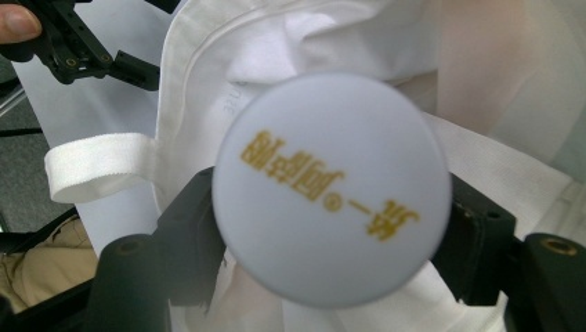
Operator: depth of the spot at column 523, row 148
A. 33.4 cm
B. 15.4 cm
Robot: B
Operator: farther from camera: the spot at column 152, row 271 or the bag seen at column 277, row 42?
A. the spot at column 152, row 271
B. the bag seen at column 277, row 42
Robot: B
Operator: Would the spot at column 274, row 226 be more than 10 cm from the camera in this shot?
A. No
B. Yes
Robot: A
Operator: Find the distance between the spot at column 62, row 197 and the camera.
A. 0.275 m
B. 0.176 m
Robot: B
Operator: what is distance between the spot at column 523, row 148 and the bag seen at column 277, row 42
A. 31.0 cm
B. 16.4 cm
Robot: B
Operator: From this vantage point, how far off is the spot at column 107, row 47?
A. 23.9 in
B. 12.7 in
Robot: B
